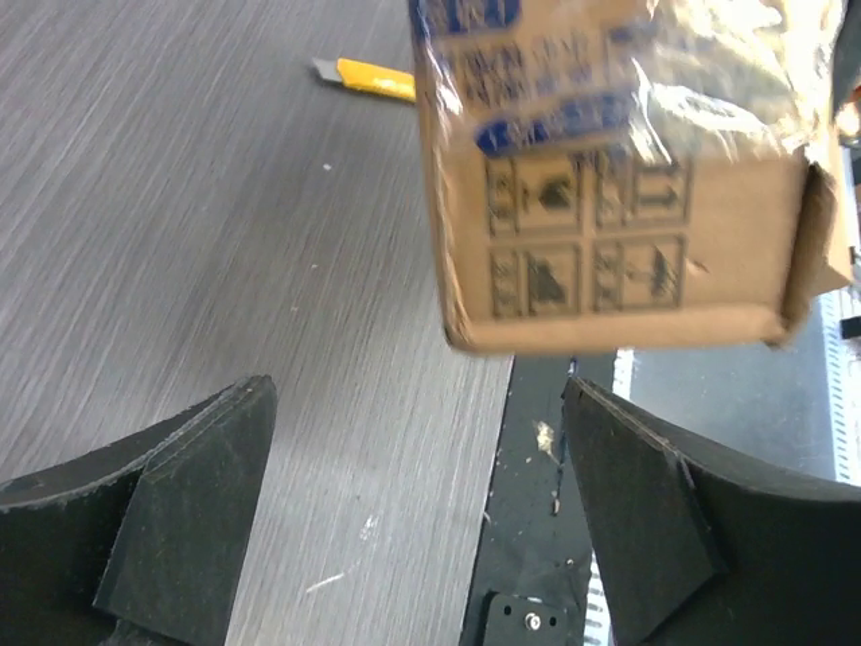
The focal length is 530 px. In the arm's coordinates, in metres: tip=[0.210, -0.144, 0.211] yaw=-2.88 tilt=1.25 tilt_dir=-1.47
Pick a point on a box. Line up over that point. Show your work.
Box: at (579, 242)
Where the gripper would land: (275, 454)
Error right in the image ≈ 0.026 m
Error up in the image ≈ 0.034 m
Image right, in the arm's axes = (cos(yaw), sin(yaw)) = (cos(-2.88), sin(-2.88)) = (-0.966, -0.259)
Image up, in the arm's axes = (-sin(yaw), cos(yaw)) = (0.259, -0.966)
Move = error right × image right + error up × image up = 0.026 × (-0.966, -0.259) + 0.034 × (0.259, -0.966) = (-0.016, -0.040) m
New position = tip + move = (0.210, -0.144) + (-0.016, -0.040) = (0.194, -0.184) m
Distance to move = √((-0.016)² + (-0.040)²) = 0.043 m
Lined up before the move (within 0.02 m)? 0.043 ≥ 0.02, so no
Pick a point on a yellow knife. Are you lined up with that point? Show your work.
Yellow knife: at (363, 77)
Where the gripper would land: (275, 454)
Error right in the image ≈ 0.036 m
Error up in the image ≈ 0.290 m
Image right, in the arm's axes = (cos(yaw), sin(yaw)) = (cos(-2.88), sin(-2.88)) = (-0.966, -0.259)
Image up, in the arm's axes = (-sin(yaw), cos(yaw)) = (0.259, -0.966)
Move = error right × image right + error up × image up = 0.036 × (-0.966, -0.259) + 0.290 × (0.259, -0.966) = (0.040, -0.289) m
New position = tip + move = (0.210, -0.144) + (0.040, -0.289) = (0.250, -0.433) m
Distance to move = √(0.040² + (-0.289)²) = 0.292 m
Lined up (within 0.02 m)? 0.292 ≥ 0.02, so no
